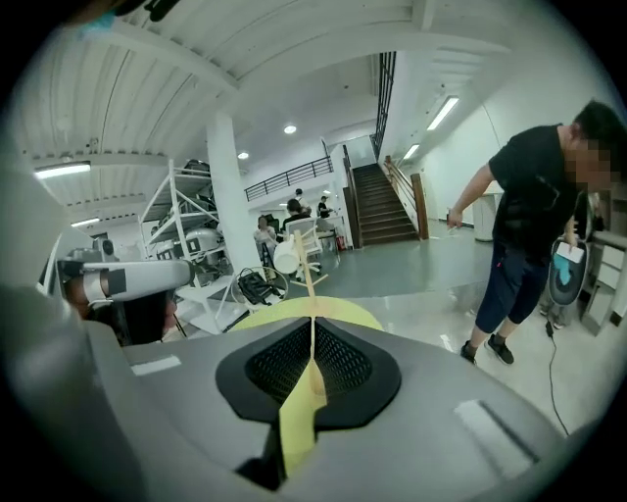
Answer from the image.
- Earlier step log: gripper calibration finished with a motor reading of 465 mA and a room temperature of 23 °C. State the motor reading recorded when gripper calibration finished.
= 465 mA
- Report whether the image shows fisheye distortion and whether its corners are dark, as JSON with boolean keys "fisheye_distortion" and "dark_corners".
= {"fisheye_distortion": true, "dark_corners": true}
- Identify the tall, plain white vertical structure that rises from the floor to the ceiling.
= It is a white structural column.
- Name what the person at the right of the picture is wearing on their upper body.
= A black T-shirt.
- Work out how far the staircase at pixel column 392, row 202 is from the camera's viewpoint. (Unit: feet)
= 11.7
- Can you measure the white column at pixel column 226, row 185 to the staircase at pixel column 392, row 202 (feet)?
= 12.3
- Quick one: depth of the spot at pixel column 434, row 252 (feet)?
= 5.9
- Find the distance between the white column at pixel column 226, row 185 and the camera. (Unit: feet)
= 4.6
